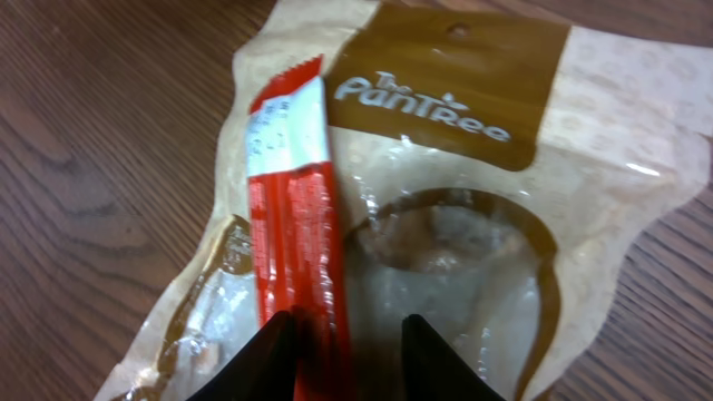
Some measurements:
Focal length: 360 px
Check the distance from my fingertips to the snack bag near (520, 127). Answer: about 74 mm
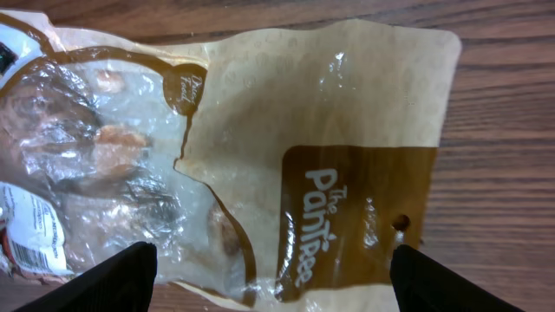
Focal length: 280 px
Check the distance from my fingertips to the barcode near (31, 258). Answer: about 136 mm
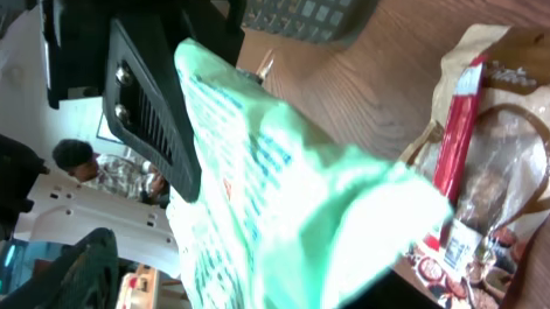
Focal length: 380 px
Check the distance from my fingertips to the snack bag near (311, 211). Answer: about 40 mm
